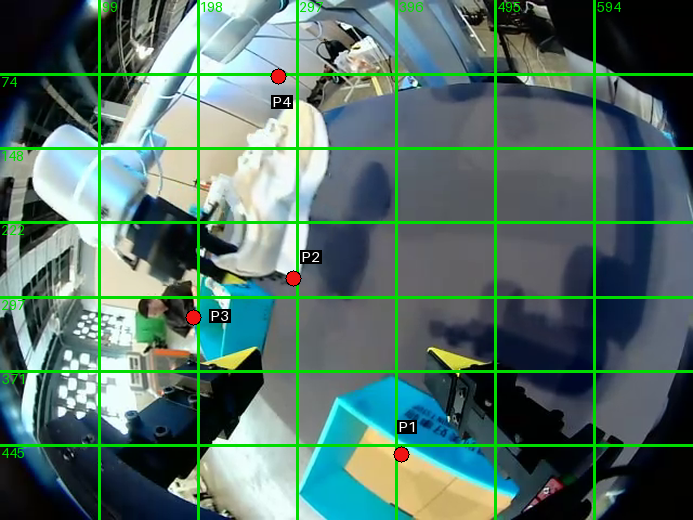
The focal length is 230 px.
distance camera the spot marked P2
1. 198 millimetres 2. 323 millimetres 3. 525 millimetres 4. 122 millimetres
2
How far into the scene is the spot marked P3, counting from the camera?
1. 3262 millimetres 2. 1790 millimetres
2
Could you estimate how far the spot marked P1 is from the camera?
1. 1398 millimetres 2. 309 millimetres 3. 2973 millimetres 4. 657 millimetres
2
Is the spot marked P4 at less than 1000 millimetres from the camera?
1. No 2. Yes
1
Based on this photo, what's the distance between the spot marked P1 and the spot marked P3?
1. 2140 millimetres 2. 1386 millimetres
1
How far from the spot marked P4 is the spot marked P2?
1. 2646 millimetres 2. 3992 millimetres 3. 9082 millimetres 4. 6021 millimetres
1
